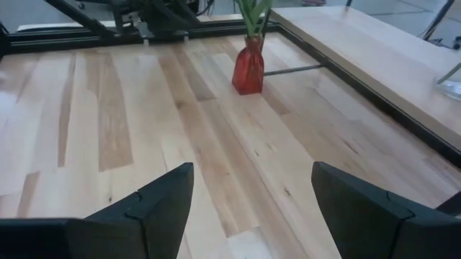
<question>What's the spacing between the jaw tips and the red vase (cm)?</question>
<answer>37.5</answer>
